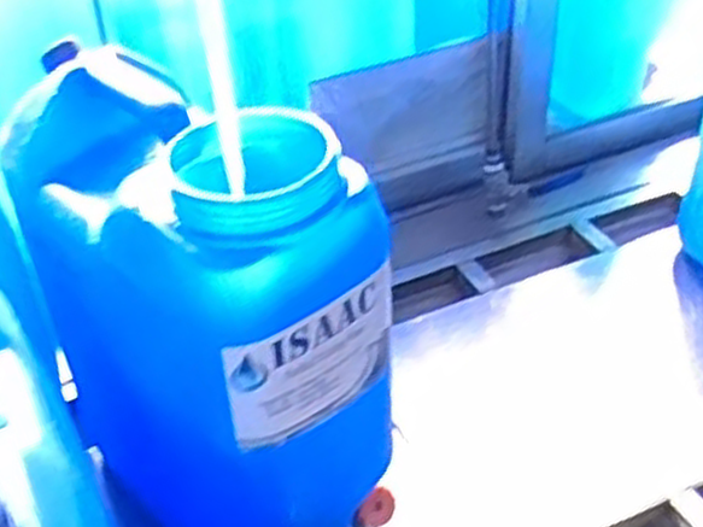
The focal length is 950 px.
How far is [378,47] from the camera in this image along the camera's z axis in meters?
1.289

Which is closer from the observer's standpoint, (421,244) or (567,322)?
(421,244)

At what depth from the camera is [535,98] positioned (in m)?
1.325

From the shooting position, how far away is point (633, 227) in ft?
4.546

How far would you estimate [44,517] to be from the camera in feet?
1.433

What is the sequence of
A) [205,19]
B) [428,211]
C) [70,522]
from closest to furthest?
1. [70,522]
2. [205,19]
3. [428,211]

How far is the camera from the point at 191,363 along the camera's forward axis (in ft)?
2.054

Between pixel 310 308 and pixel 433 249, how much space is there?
29.61 inches

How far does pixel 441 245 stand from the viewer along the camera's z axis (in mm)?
1354

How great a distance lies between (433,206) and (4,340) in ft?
2.740

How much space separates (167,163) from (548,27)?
2.552 ft

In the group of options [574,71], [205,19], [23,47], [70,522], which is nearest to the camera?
[70,522]

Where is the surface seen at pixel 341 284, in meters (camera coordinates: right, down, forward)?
(-0.007, 0.014, 0.640)

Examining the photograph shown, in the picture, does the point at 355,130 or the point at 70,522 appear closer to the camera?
the point at 70,522

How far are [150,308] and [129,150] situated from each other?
0.521 ft

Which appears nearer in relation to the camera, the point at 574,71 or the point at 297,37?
the point at 297,37

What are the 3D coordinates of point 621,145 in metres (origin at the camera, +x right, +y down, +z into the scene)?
(0.380, -0.166, 1.358)

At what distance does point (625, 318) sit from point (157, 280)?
1106 mm

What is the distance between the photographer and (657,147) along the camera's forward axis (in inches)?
56.98

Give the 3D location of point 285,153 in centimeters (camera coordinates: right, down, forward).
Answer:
(-5.4, -8.8, 76.2)

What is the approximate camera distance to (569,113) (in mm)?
1599

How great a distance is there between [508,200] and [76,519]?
3.021ft

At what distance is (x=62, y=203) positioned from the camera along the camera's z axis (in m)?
0.698
